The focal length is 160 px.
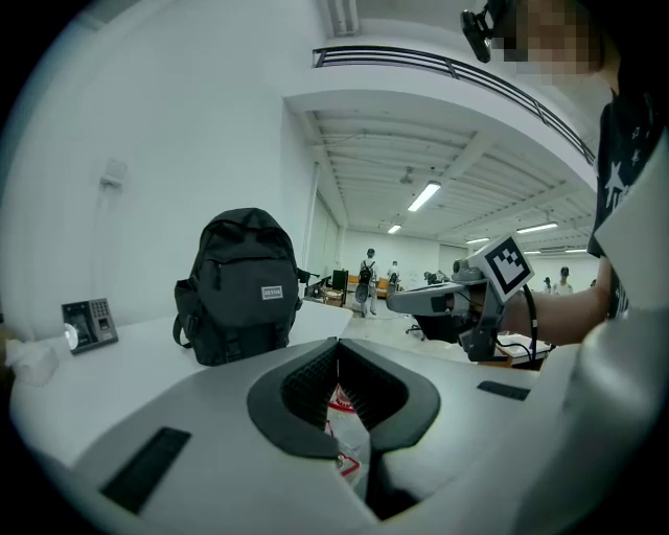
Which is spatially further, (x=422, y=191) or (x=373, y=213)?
(x=373, y=213)

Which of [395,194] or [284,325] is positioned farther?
[395,194]

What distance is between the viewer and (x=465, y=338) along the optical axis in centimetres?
16.4

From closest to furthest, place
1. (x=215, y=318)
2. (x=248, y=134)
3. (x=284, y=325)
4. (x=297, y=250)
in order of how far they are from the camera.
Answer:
(x=215, y=318) < (x=284, y=325) < (x=248, y=134) < (x=297, y=250)

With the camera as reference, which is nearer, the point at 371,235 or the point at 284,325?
the point at 284,325

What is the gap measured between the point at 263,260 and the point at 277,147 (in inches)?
49.76

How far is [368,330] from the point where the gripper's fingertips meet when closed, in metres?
3.060

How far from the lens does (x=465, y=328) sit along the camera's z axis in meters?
0.171

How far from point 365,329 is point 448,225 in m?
4.038

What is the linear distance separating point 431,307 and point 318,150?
234.1 centimetres

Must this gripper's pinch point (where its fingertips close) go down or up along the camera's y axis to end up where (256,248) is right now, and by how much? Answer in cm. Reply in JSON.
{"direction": "up", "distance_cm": 10.0}

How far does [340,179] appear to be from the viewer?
2.954 metres

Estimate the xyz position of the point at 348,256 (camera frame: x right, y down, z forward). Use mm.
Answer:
(384, -279, 4572)

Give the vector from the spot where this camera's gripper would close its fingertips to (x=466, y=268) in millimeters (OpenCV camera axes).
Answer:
(187, -50, 84)

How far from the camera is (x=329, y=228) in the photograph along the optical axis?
4.159 m

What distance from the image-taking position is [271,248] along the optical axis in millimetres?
413

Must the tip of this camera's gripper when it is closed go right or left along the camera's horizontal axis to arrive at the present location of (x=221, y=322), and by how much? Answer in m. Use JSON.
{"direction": "left", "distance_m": 0.230}

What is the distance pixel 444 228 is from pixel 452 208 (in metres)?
1.388

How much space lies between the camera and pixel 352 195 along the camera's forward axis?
144.81 inches

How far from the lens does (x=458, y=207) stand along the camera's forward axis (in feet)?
9.965

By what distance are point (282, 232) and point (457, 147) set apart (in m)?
2.439

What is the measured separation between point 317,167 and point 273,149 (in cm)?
120.0

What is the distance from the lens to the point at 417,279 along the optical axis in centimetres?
441.7

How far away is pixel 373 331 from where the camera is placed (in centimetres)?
283.9

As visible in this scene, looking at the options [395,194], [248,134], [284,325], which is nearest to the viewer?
[284,325]

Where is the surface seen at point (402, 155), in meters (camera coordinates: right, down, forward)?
(0.980, -1.617, 1.910)

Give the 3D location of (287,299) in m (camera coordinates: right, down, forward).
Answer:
(-0.121, 0.085, 0.386)
